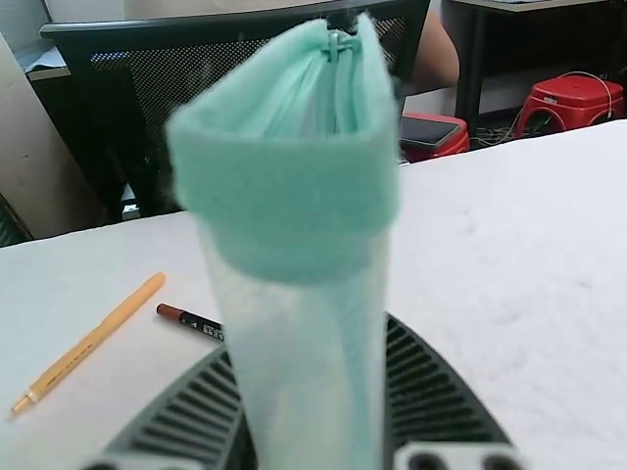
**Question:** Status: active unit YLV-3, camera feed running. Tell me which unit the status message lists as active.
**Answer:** The active unit is YLV-3.

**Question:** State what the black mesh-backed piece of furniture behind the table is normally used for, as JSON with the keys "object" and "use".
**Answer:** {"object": "chair", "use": "sitting"}

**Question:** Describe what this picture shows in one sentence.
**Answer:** A mint-green and translucent zippered pouch is held up close to the camera by a dark ribbed gripper above a white table, with two pen-like items lying on the table and a black mesh-backed chair behind it.

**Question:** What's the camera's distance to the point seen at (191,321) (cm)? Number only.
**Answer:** 31.5

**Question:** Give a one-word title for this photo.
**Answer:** Pouch

